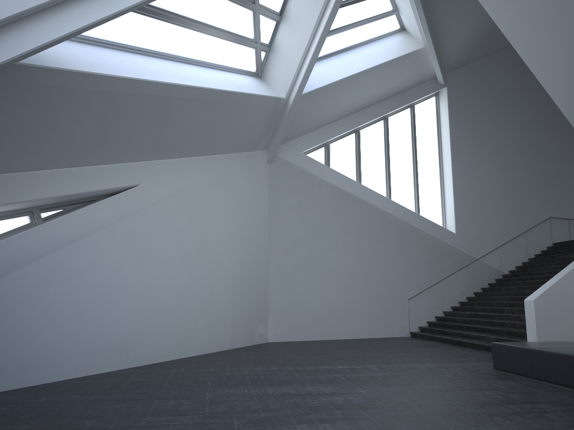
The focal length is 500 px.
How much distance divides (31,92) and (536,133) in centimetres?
2037

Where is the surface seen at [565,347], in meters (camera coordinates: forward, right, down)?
(7.35, 4.11, 1.97)

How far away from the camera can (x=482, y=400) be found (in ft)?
21.0

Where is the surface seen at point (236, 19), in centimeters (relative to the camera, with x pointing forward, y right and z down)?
(1170, -119, -461)

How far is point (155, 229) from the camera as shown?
34.5 ft

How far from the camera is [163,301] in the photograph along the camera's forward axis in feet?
34.8

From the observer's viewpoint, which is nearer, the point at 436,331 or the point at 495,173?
the point at 436,331

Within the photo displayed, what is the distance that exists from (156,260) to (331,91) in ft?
26.8

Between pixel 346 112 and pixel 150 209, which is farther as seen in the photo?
pixel 346 112

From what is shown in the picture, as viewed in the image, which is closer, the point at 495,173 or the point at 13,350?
the point at 13,350

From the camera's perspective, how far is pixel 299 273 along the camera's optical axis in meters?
15.8

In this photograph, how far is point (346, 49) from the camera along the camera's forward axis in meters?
16.2

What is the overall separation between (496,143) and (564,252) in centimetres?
502

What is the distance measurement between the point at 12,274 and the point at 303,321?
973 centimetres

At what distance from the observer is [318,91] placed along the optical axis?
49.6 ft

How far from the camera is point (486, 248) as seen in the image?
1921 centimetres

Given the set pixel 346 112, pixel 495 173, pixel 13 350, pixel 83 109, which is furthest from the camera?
pixel 495 173

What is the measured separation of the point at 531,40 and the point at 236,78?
23.1 feet

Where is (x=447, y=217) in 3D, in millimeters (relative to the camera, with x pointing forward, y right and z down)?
(19186, 6177, 97)

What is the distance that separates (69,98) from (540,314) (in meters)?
10.1

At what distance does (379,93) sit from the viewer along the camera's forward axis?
1761cm

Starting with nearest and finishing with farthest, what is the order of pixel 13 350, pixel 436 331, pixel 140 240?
pixel 13 350, pixel 140 240, pixel 436 331

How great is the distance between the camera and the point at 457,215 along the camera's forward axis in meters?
18.9
